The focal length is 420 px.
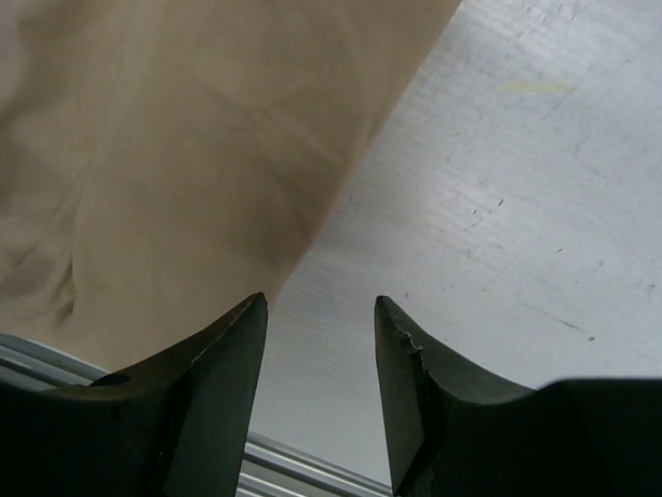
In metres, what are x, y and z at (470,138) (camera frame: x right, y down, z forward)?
(0.054, -0.042, 0.162)

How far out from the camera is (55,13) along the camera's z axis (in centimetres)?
15.4

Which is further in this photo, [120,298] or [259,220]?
[120,298]

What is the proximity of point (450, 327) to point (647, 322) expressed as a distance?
88mm

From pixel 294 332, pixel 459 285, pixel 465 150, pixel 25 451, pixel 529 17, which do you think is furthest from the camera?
pixel 294 332

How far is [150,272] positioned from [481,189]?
147 mm

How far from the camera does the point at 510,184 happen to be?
168mm

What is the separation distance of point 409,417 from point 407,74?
0.394 ft

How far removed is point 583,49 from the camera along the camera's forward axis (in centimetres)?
14.4

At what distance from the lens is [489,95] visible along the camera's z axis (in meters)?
0.155

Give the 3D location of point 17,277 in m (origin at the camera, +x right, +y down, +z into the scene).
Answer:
(-0.145, 0.013, 0.195)

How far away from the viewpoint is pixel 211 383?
8.6 centimetres

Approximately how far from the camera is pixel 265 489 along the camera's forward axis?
28.9 cm

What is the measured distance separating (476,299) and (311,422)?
124 mm

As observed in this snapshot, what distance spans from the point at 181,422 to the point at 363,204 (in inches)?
4.98

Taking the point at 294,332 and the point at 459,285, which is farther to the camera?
the point at 294,332

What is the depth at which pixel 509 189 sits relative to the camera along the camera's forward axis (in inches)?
6.66

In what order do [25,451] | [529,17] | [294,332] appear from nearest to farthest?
[25,451] → [529,17] → [294,332]

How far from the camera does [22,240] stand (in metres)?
0.203

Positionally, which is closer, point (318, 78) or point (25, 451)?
point (25, 451)

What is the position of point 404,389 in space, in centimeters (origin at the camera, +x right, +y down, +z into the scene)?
(1.6, 3.1, 9.2)

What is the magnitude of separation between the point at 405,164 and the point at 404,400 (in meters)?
0.104

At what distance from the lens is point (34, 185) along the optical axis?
18.8 centimetres
